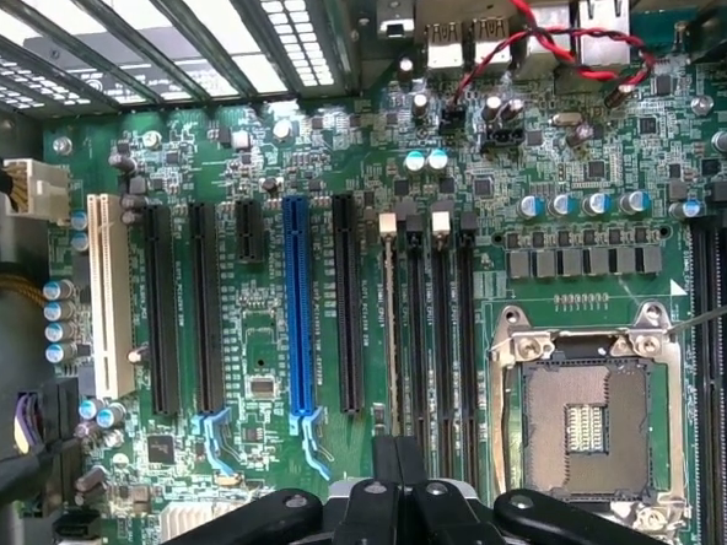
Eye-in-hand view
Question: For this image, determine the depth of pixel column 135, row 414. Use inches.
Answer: It's roughly 8.4 in from the lens.

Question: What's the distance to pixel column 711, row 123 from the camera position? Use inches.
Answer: Approximately 7.6 in.

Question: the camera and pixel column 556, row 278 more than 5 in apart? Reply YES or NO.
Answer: YES

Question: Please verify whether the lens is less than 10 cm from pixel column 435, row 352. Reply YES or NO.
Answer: NO

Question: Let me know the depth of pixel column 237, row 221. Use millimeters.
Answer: I'd estimate 200 mm.

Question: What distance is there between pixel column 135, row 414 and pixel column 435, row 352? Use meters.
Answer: Around 0.136 m, point to point.

